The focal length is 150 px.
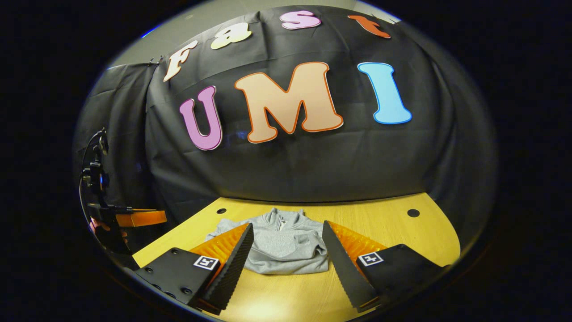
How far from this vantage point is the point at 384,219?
389 millimetres

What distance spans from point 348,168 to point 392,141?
225 mm

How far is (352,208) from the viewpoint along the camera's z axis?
19.89 inches

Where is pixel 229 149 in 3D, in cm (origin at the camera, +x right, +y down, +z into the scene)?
(-25.5, -7.8, 60.9)

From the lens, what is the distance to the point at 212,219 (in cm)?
56.9

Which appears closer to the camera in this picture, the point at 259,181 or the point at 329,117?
the point at 329,117

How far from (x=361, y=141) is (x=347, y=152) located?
73 millimetres

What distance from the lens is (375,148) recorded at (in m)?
0.47

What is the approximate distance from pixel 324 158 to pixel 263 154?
24.6 centimetres

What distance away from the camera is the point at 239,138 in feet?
1.91

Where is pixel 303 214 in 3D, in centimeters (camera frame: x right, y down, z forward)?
(6.5, 21.7, 52.0)

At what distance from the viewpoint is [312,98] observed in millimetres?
474

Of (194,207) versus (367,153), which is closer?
(367,153)

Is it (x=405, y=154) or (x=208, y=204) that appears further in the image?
(x=208, y=204)

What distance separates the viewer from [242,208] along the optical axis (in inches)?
25.64

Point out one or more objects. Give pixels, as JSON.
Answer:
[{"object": "wooden table", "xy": [402, 232]}]

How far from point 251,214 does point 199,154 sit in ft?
1.39

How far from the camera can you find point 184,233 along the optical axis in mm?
460
